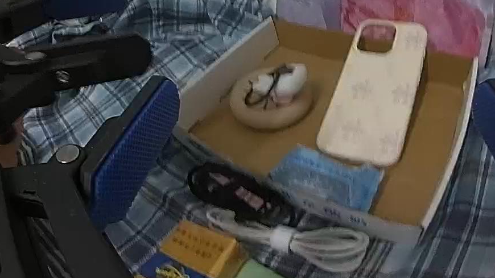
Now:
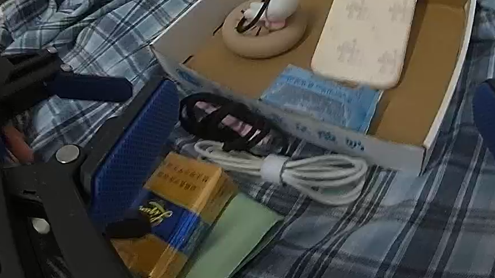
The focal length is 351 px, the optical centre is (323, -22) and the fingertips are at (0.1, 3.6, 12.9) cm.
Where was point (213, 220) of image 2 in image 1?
out of view
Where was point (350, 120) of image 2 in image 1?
[353, 200]
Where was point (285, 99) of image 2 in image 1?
[293, 176]
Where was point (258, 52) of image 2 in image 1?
[264, 123]
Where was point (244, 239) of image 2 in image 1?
out of view
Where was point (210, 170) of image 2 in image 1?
[224, 241]
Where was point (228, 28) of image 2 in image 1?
[236, 98]
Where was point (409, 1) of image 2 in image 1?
[412, 84]
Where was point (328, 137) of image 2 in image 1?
[333, 213]
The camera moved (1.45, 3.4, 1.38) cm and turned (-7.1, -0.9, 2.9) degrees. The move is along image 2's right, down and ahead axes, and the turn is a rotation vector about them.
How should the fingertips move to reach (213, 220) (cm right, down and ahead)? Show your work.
Match in image 1: out of view, so can't triangulate
Depth ≈ 15.8 cm
Right of the camera ≈ -6.3 cm
Down from the camera ≈ 13.9 cm
Offset = (right, down, depth) − fingertips = (-6.3, 13.9, 15.8) − (0.1, 3.6, 12.9) = (-6.4, 10.3, 2.9) cm
If I closed now, would that point be between the fingertips? no
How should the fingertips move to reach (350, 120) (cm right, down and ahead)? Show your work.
Match in image 1: (353, 200)
Lens distortion: too large to triangulate
Depth ≈ 20.9 cm
Right of the camera ≈ 1.7 cm
Down from the camera ≈ 9.0 cm
Offset = (right, down, depth) − fingertips = (1.7, 9.0, 20.9) − (0.1, 3.6, 12.9) = (1.6, 5.4, 8.0) cm
If I closed now, would that point be between the fingertips? no
